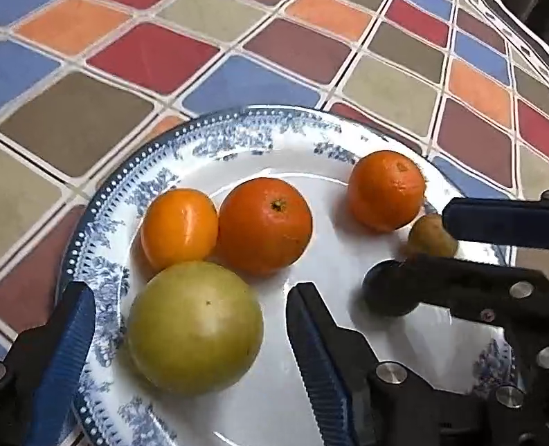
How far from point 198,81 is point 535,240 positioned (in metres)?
0.207

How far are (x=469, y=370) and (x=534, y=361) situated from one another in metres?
0.106

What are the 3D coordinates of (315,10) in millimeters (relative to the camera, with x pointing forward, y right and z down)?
(337, 42, -181)

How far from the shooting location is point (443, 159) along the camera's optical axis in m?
0.266

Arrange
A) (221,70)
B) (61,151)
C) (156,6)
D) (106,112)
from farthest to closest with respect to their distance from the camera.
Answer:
(156,6), (221,70), (106,112), (61,151)

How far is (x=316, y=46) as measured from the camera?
0.996 ft

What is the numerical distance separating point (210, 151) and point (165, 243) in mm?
68

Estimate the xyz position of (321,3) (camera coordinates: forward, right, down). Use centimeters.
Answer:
(34.9, 5.0, -19.6)

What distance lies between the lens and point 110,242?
0.551 ft

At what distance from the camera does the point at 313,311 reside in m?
0.108

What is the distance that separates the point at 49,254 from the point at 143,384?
7.4cm

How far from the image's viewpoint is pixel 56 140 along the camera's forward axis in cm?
20.2

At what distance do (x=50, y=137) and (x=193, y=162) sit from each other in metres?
0.081

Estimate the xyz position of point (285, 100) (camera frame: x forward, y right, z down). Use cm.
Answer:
(25.9, 0.8, -7.6)

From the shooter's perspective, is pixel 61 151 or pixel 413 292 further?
pixel 61 151

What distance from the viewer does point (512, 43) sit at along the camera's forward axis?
1.420ft

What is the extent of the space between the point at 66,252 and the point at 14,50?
0.548 ft

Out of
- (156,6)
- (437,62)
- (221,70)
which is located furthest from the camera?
(437,62)

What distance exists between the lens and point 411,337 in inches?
7.42

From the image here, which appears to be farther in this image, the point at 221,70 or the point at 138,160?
the point at 221,70

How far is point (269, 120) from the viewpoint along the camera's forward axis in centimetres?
22.7

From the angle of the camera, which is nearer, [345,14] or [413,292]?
[413,292]

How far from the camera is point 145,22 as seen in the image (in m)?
0.277
